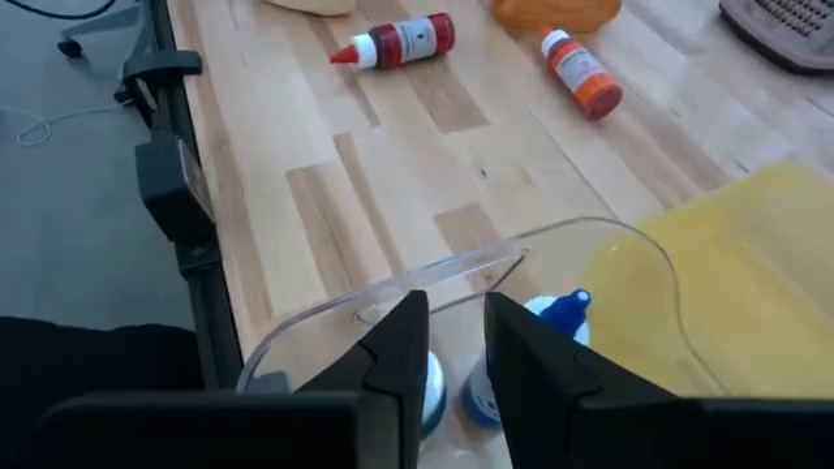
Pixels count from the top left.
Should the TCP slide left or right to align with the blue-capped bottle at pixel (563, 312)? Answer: Right.
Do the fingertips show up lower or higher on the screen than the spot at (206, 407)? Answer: Higher.
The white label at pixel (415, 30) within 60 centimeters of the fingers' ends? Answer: Yep.
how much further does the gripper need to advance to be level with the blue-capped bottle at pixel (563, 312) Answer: Roughly 26 millimeters.
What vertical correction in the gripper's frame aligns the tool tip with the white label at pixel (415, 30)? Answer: Up 96 millimeters.
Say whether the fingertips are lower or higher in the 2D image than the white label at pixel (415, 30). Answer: Lower.
